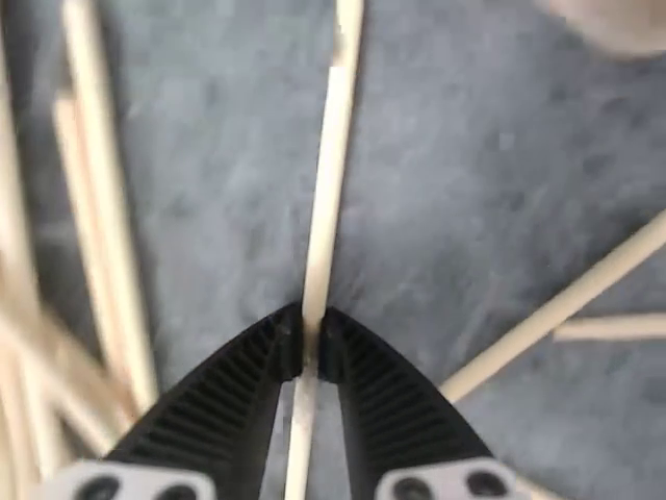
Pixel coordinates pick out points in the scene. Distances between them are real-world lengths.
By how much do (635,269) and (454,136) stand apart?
0.055m

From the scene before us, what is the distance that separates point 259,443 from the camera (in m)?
0.096

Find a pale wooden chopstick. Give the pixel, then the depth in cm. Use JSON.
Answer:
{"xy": [334, 156], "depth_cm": 11.2}

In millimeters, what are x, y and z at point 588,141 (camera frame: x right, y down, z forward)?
(54, -24, 104)

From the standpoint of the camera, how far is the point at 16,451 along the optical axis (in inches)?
5.16

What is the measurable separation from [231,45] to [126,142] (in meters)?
0.035

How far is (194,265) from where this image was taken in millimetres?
124

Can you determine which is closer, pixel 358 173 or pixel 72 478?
pixel 72 478

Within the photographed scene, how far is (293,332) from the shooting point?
0.365 feet

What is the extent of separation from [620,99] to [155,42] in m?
0.104

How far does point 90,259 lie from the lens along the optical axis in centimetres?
12.4

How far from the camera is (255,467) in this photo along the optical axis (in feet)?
0.303

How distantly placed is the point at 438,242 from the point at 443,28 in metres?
0.048

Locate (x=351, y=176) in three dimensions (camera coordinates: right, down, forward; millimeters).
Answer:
(2, -18, 113)

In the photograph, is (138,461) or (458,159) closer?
(138,461)

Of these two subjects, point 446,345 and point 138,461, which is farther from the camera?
point 446,345

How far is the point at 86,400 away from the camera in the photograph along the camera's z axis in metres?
0.127

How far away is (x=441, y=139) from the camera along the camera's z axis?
0.108m
